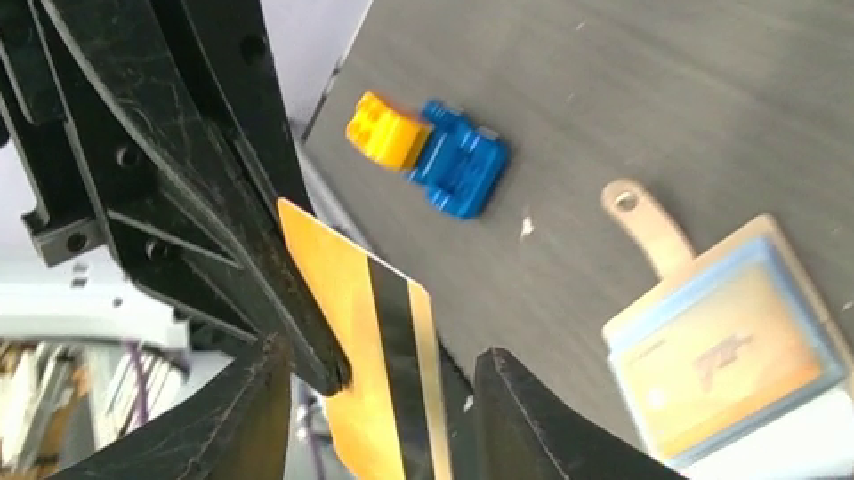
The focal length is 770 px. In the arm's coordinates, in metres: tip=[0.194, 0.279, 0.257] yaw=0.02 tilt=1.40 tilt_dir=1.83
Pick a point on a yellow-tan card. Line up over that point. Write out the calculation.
Yellow-tan card: pixel (385, 415)
Spot straight below the gripper: (412, 355)
Gap right in the picture ≈ -0.026 m
Gap up in the picture ≈ -0.006 m
Picture right, in the arm's axes = (cos(yaw), sin(yaw)) = (cos(0.02), sin(0.02)) = (1.000, 0.020)
Picture up, in the arm's axes = (-sin(yaw), cos(yaw)) = (-0.020, 1.000)
Move = gap right × picture right + gap up × picture up = -0.026 × (1.000, 0.020) + (-0.006) × (-0.020, 1.000) = (-0.026, -0.007) m
Target = tip + move = (0.194, 0.279) + (-0.026, -0.007) = (0.168, 0.272) m
Distance to move = √((-0.026)² + (-0.007)²) = 0.027 m
Lined up already (within 0.02 m)? 0.027 ≥ 0.02, so no
